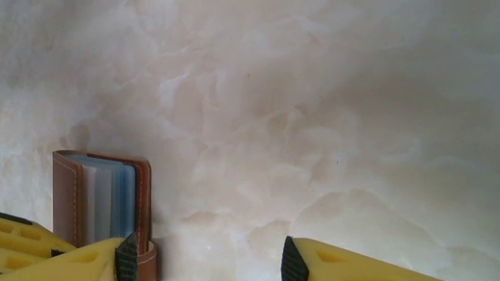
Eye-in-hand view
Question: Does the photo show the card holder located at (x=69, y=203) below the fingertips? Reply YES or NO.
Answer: NO

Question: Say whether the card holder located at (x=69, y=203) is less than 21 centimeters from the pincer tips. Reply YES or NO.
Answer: YES

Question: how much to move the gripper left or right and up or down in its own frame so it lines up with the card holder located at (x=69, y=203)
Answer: left by 7.3 centimeters, down by 5.8 centimeters

